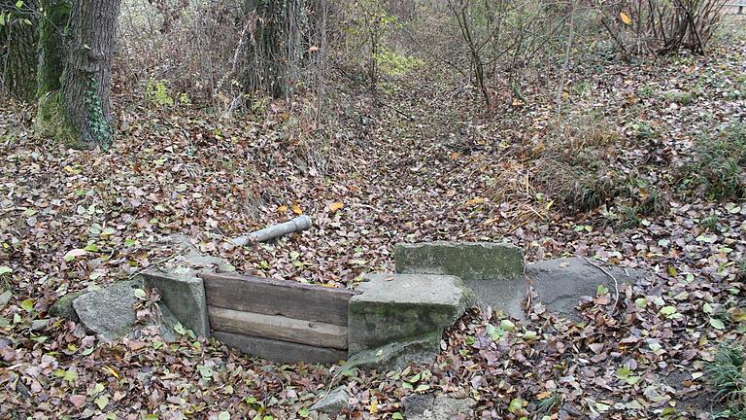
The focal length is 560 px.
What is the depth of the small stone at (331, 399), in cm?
409.0
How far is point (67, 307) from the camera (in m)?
4.578
